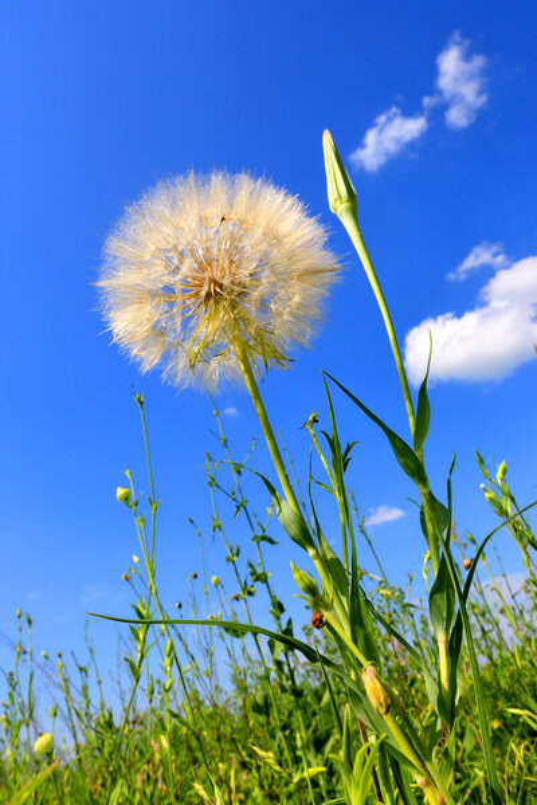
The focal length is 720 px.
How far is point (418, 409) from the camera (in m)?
0.320
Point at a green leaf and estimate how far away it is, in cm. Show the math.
Location: (423, 408)
Opposite edges: (418, 451), (430, 330)
Span in pixels = sqrt((430 - 418)^2 + (451 - 330)^2) = 122 px
True span ≈ 5.4 cm
Distance = focal length * true span / span in pixels = 720 * 5.4 / 122 = 31.9 cm
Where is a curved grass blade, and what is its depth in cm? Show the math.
Location: (394, 442)
Opposite edges: (326, 372), (427, 486)
Span in pixels = sqrt((427 - 326)^2 + (486 - 372)^2) = 152 px
True span ≈ 6.7 cm
Distance = focal length * true span / span in pixels = 720 * 6.7 / 152 = 31.7 cm
